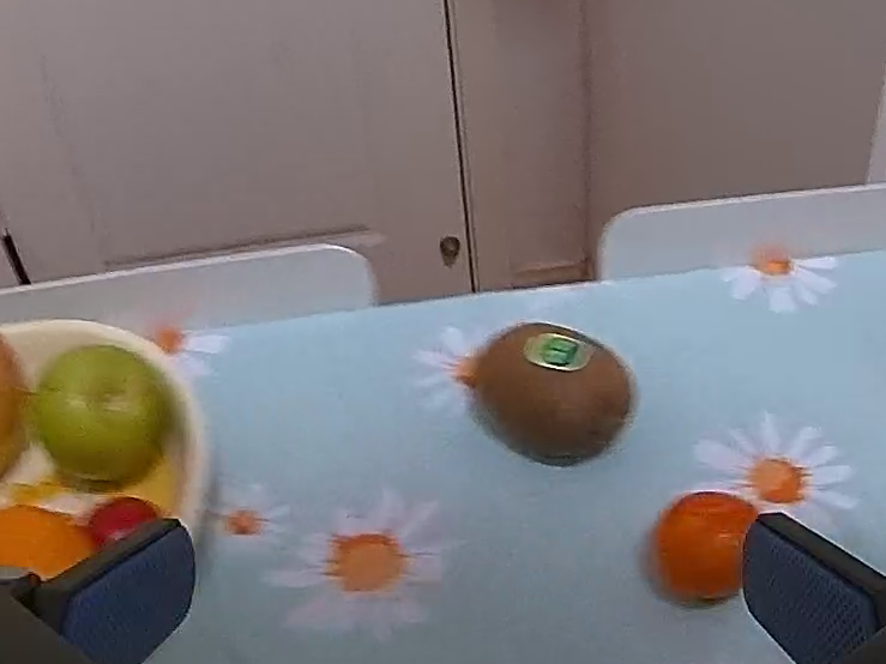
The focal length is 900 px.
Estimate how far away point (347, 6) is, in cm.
118.0
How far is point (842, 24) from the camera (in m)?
0.48
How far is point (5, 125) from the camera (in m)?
1.22
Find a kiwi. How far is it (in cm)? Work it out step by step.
Pixel: (555, 393)
Edges: (480, 352), (619, 431)
Span in the image = sqrt((619 - 480)^2 + (431 - 352)^2) = 160 px
Actual span ≈ 6.1 cm
Depth = focal length * actual span / span in the image = 900 * 6.1 / 160 = 34.3 cm
